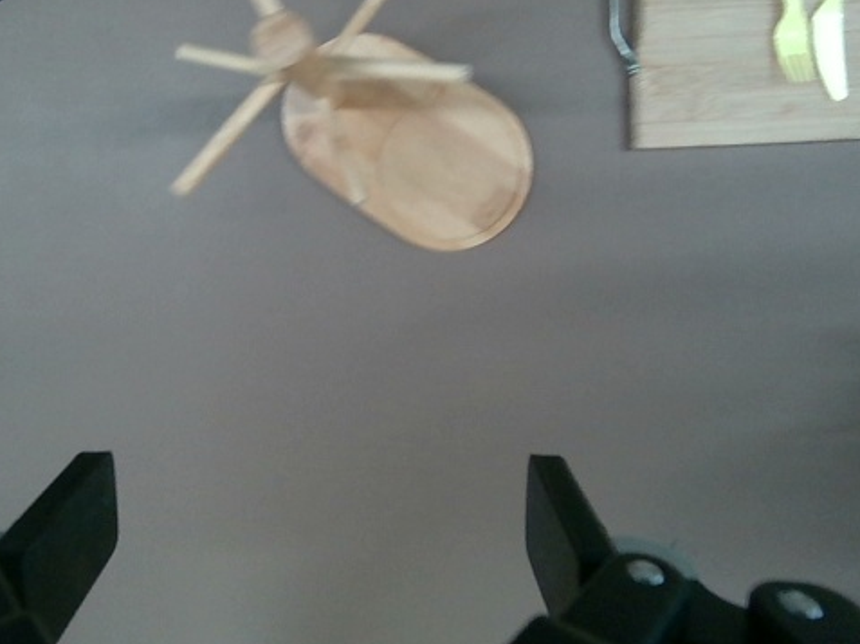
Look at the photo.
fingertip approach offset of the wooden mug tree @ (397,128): 42.9cm
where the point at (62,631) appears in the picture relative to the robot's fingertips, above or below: below
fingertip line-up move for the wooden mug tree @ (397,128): right: 3.7cm, up: 11.0cm
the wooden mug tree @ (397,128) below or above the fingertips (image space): above
